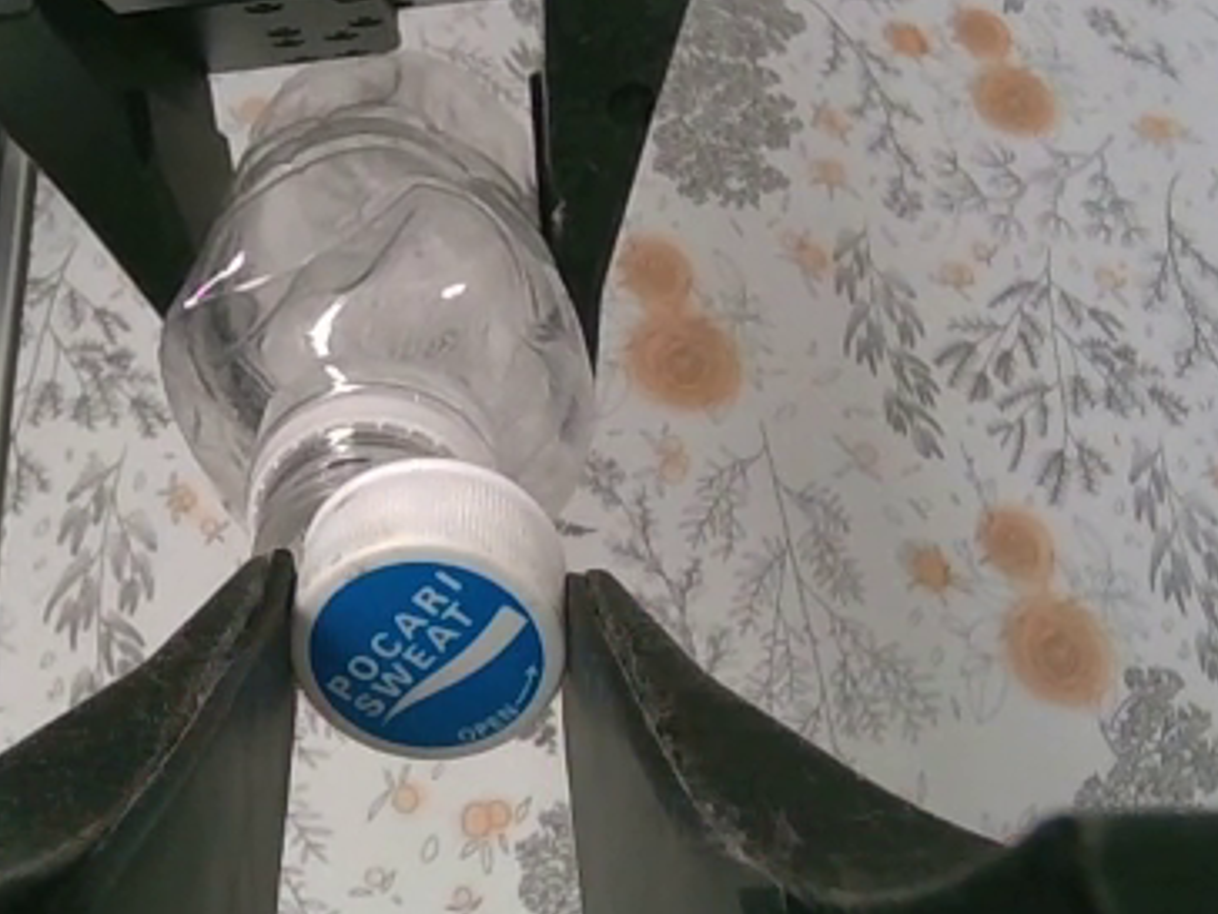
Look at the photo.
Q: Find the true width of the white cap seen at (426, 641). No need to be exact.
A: That'd be about 0.03 metres.
